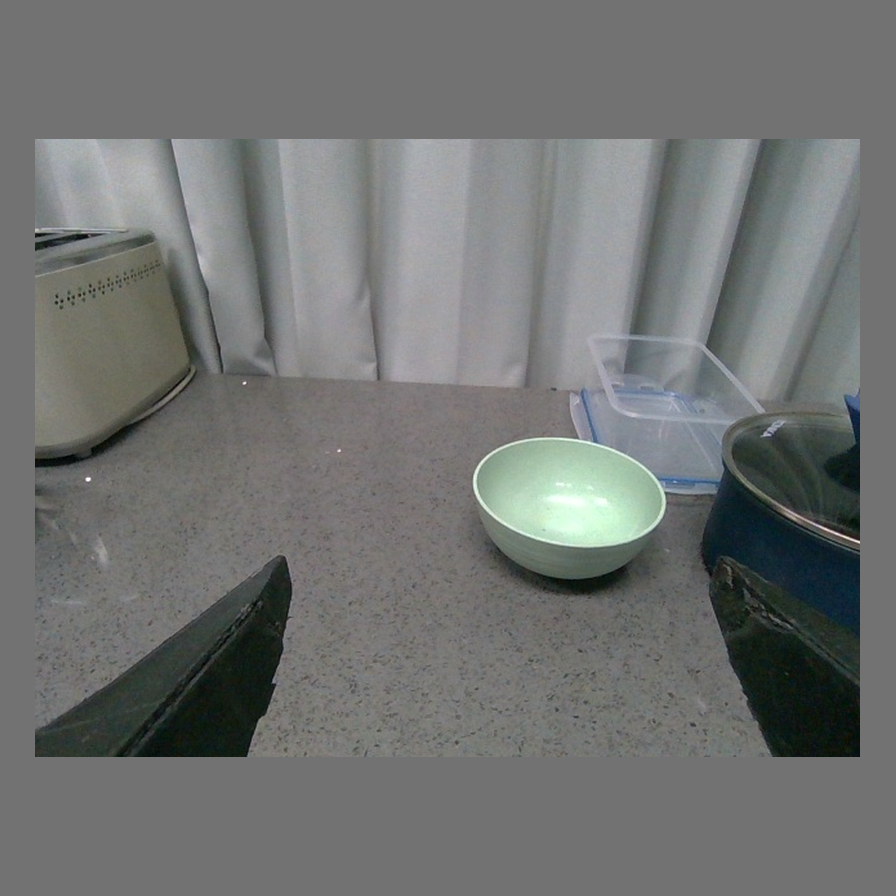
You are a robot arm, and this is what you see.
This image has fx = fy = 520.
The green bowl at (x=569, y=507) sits 0.338 m from the gripper's fingertips.
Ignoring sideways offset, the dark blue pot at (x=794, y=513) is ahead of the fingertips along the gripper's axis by 0.159 m.
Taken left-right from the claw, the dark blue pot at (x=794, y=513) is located 0.189 m right.
